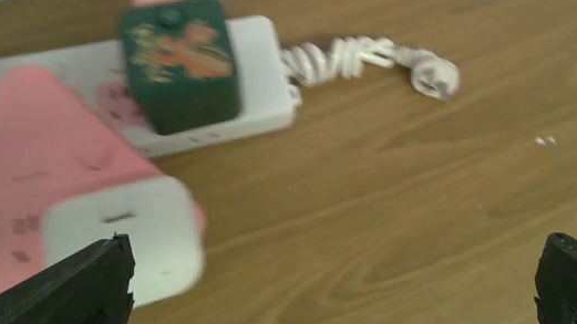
- Sweeping your eyes across from the left edge, would the dark green plug located at (182,65) be seen before or after the midpoint?
- Before.
- Is the gripper's left side, from the camera's view, the side facing the dark green plug located at (182,65)?
- Yes.
- Would at least one of these be false in the camera view: 'the white socket strip located at (259,76) is left of the gripper', 'the gripper is right of the white socket strip located at (259,76)'?
- No.
